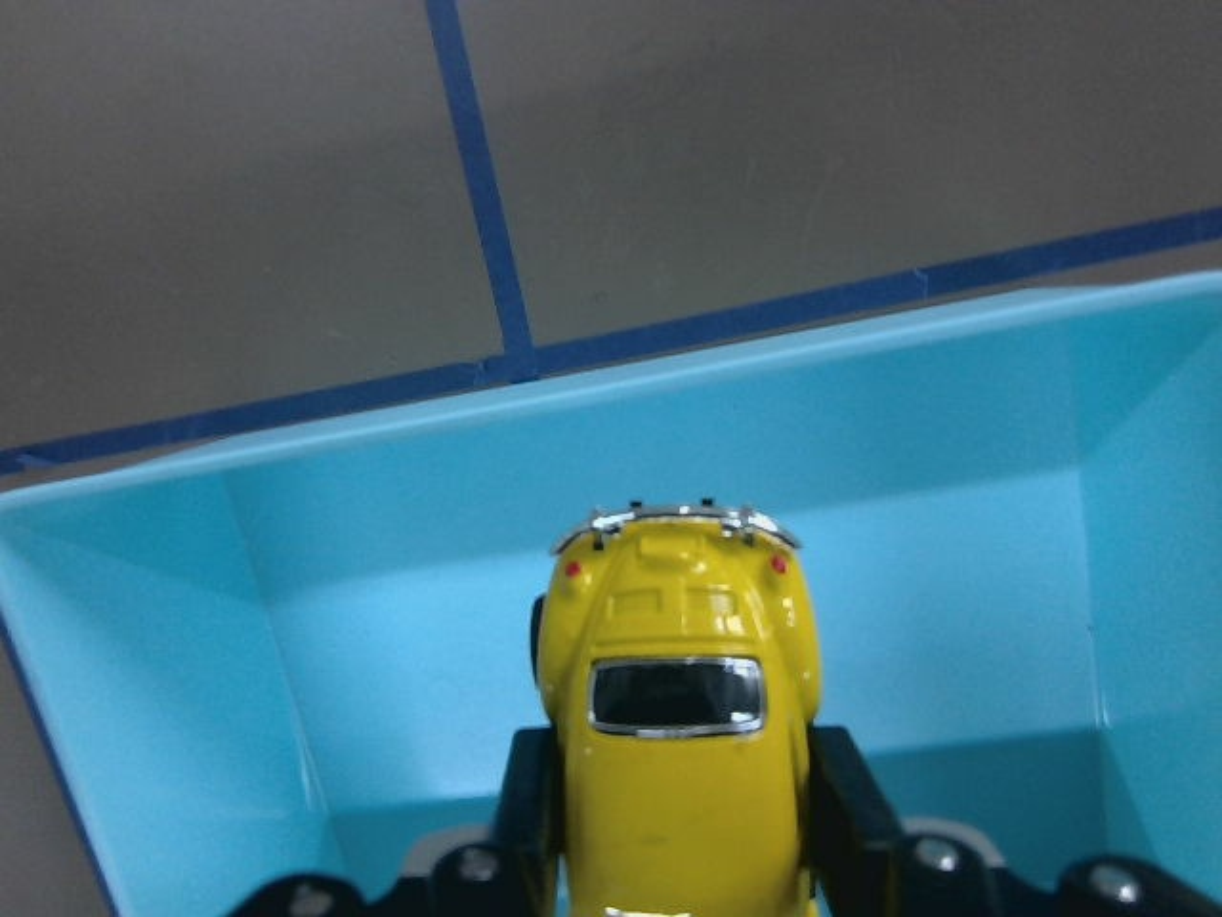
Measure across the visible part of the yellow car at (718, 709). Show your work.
Actual size ~ 4.5 cm
Endpoints: (547, 709), (816, 709)
Size in the image = 816 - 547 = 269 px
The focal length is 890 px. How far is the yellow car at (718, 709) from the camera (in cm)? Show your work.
Depth = focal length * actual size / size in the image = 890 * 4.5 / 269 = 14.9 cm
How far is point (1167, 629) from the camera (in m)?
0.272
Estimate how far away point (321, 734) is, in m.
0.352
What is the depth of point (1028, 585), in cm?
30.5
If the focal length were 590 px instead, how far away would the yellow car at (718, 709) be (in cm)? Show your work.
Depth = focal length * actual size / size in the image = 590 * 4.5 / 269 = 9.9 cm
